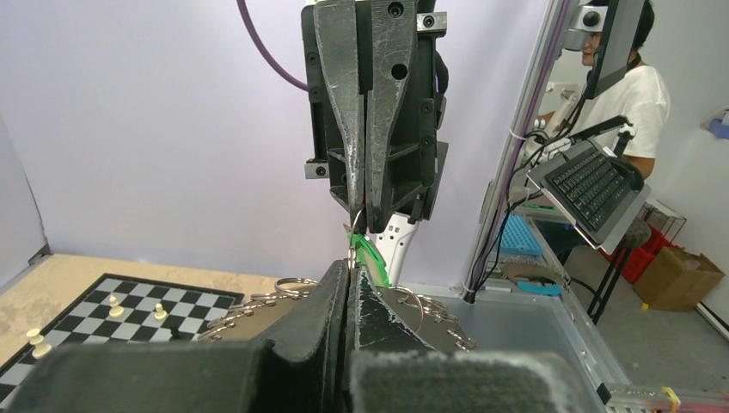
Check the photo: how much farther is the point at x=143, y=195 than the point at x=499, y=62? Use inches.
6.5 in

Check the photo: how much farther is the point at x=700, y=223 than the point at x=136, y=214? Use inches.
58.4 in

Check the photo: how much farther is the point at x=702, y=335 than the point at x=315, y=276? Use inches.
46.8 in

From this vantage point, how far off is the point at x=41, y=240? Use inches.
34.4 in

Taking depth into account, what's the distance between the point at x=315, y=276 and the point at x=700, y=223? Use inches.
104.5 in

